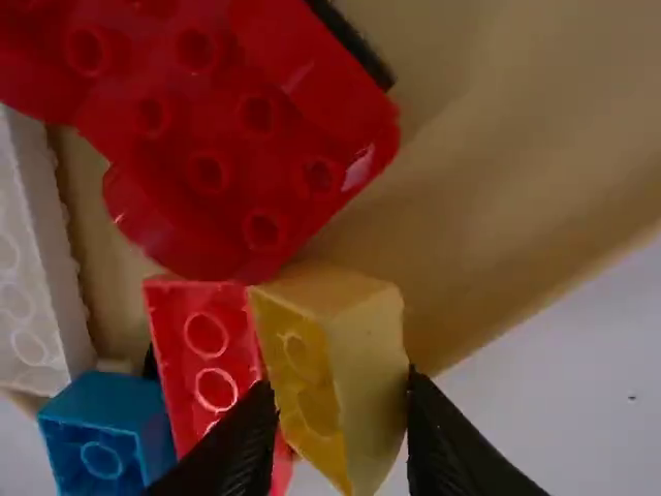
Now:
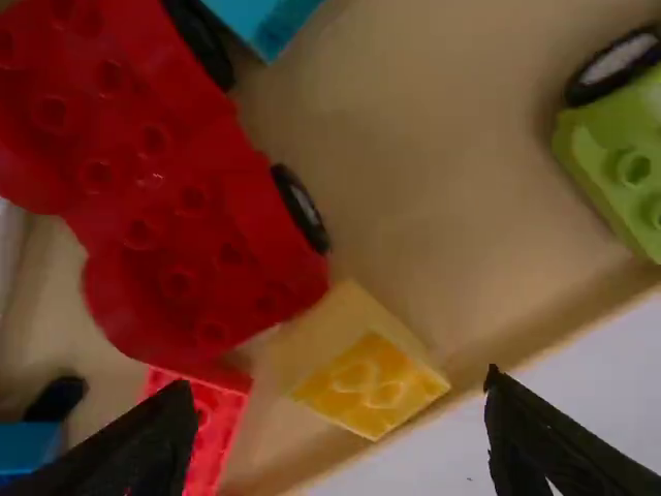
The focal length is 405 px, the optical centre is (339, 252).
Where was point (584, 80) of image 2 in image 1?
out of view
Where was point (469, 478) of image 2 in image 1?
[635, 397]
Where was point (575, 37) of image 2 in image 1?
out of view
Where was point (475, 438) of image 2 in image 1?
[641, 336]
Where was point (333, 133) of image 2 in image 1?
out of view
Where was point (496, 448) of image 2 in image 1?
on the gripper
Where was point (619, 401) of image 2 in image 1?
out of view
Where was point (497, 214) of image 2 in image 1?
out of view
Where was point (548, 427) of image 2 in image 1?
on the gripper
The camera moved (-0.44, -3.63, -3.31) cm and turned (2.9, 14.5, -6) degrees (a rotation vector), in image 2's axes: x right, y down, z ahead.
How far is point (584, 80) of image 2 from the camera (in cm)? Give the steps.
Match in image 1: out of view, so can't triangulate
Estimated depth: about 10.5 cm
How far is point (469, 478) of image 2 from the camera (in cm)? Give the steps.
Match in image 1: (635, 397)
Lens distortion: small
Corrected for the turn = (635, 397) rotated by (-2.9, -14.5, 6) degrees = (489, 422)
Parallax in y = 422 - 478 = -56 px
Pixels from centre = 422 - 252 = 170 px
Depth = (focal length * move down - pixels from centre * move ahead) / parallax = (405 * (-3.63) - 170 * (-3.31)) / (-56) = (-1470.15 - (-562.7)) / (-56) = -907.45 / (-56) = 16.2 cm
